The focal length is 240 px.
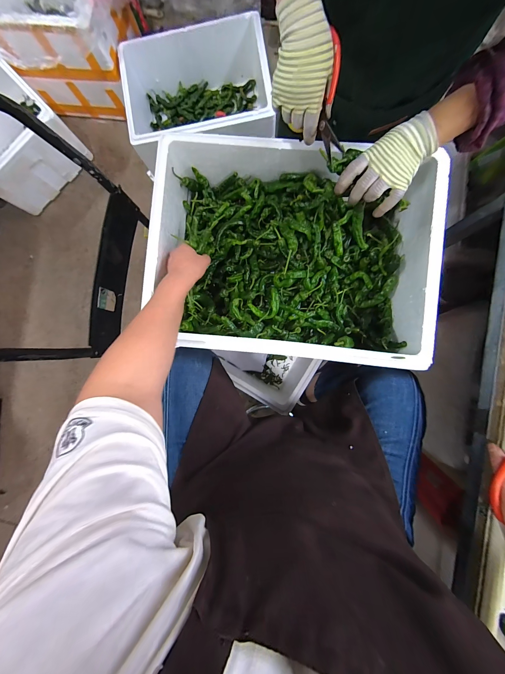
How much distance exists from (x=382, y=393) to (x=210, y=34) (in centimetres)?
159.8

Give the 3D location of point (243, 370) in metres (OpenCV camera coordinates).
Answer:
(-0.034, 0.130, 0.939)

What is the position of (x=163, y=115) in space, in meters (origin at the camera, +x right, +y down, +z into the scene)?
(-0.443, -1.106, 1.201)

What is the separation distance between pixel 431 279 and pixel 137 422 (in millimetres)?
556

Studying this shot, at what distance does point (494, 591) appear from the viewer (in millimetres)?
378

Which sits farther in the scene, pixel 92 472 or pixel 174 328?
pixel 174 328

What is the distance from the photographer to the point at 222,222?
59.0 cm

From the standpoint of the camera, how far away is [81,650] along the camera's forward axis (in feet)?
0.40

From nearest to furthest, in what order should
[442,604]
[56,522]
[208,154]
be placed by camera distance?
1. [56,522]
2. [442,604]
3. [208,154]

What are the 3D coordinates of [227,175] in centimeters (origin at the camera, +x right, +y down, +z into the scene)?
(-6.1, -39.6, 58.9)

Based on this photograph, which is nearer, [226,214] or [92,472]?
[92,472]

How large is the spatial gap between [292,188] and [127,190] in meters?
1.17

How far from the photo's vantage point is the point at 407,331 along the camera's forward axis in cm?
52.1

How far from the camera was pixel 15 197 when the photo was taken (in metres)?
1.13

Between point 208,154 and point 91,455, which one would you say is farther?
point 208,154

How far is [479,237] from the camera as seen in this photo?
0.70 metres

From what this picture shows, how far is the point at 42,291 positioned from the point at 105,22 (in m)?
1.18

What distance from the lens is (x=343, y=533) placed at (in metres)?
0.25

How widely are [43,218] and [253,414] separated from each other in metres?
1.48

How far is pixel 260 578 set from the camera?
6.96 inches

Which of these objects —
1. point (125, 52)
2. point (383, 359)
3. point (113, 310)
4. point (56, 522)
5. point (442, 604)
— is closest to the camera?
point (56, 522)

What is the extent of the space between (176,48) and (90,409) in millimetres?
1588

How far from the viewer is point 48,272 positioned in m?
1.28
